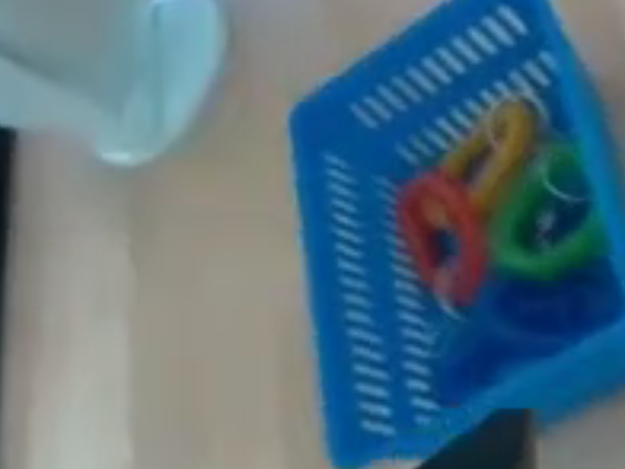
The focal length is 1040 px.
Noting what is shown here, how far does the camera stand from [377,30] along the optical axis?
0.490m

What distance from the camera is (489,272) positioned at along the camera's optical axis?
361 mm

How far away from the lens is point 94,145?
57.6 centimetres

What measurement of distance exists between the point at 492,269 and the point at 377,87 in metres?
0.085

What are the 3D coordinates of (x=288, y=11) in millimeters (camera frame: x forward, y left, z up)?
(547, 9, 113)

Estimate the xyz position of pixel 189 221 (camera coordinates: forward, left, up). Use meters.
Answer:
(0.534, 0.056, 0.006)

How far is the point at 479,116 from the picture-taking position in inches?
15.47

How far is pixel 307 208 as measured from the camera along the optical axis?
38.5 centimetres

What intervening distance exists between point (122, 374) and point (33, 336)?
0.089 m

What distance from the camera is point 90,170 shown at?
61.7cm

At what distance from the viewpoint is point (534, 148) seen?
366mm

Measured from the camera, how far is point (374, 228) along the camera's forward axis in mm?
399

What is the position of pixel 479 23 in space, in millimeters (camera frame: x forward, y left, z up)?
(371, -60, 76)

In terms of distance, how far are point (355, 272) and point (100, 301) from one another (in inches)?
8.51

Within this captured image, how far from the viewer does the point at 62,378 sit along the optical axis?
55.6 cm

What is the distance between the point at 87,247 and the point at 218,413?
161mm
